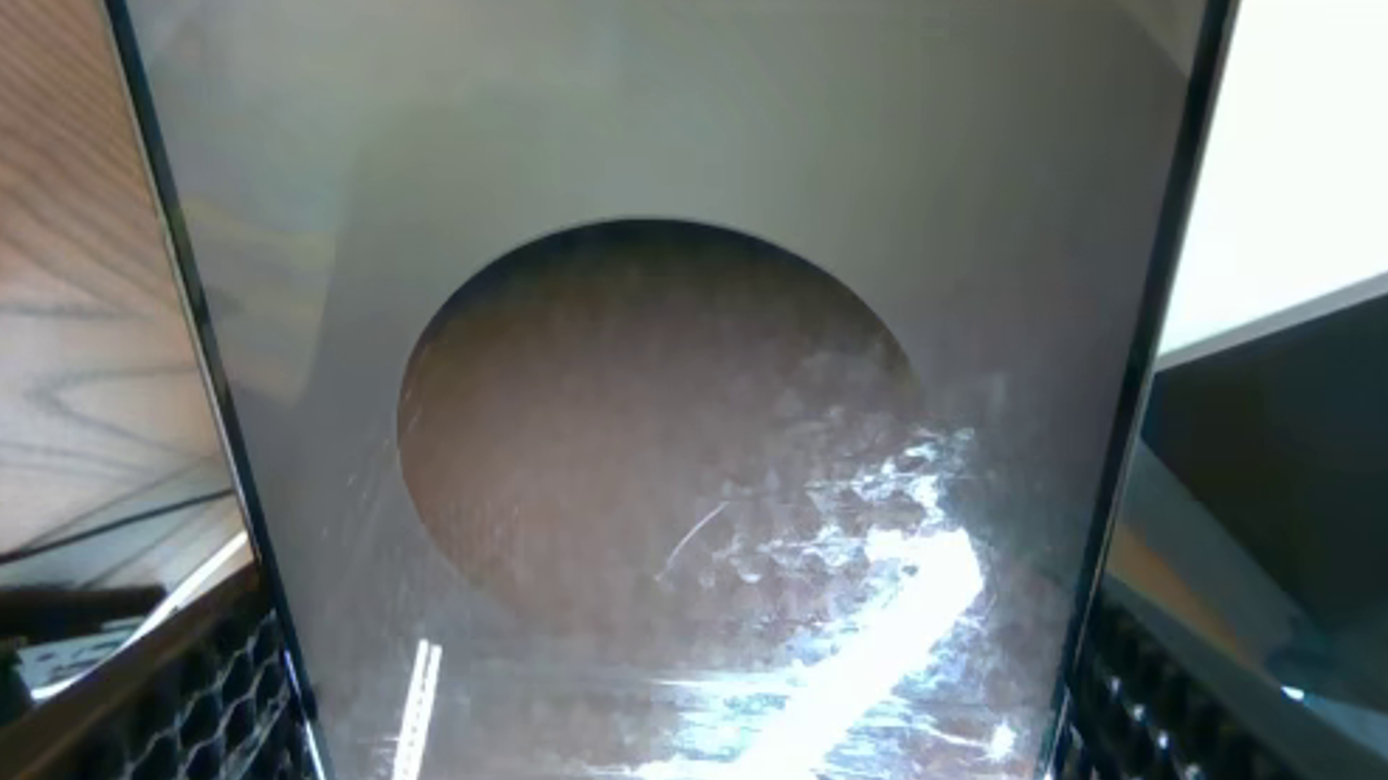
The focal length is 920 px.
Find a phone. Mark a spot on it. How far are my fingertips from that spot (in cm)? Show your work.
Where the fingertips would meet: pixel (693, 612), depth ≈ 9.5 cm
Phone: pixel (674, 99), depth ≈ 7.1 cm
Ahead = object depth − fingertip depth = 7.1 − 9.5 = -2.4 cm
Right of the fingertips ≈ -0.1 cm
Down from the fingertips ≈ -4.8 cm
Straight-line distance = √(ahead² + right² + down²) = √((-2.4)² + (-0.1)² + (-4.8)²) = 5.4 cm
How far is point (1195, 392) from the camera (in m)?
0.876
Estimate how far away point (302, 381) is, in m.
0.082
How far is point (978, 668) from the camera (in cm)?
9.2
